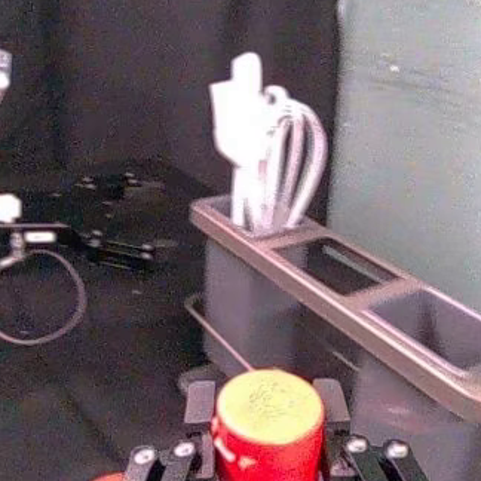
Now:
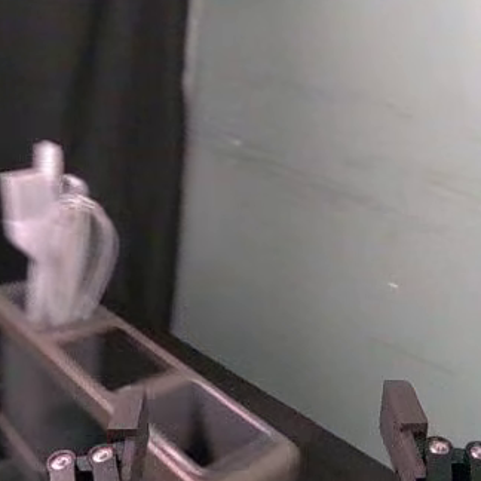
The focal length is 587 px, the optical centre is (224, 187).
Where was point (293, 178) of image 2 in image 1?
[461, 104]
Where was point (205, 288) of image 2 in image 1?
[359, 222]
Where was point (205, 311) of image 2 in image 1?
[358, 244]
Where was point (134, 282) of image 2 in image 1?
hidden
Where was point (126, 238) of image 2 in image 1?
hidden
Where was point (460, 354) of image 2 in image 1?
out of view
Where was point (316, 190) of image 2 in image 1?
out of view
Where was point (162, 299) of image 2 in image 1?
hidden
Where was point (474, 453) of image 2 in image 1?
on the gripper
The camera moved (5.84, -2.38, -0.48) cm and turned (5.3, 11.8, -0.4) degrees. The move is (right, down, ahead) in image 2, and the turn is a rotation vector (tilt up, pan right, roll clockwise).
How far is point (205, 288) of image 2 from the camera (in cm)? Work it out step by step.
In image 1: (359, 222)
Lens distortion: small
Without the rotation = (359, 222) rotated by (-5.3, -11.8, 0.4) degrees = (236, 276)
Shift in x = 236 - 205 = 31 px
Pixels from centre = 236 - 224 = 12 px
Depth = (focal length * move right - pixels from centre * move ahead) / shift = (587 * 5.84 - 12 * (-0.48)) / 31 = (3428.08 - (-5.76)) / 31 = 3433.84 / 31 = 110.8 cm
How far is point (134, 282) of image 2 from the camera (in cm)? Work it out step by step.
In image 1: hidden, so can't triangulate
Depth by eye: about 111.3 cm
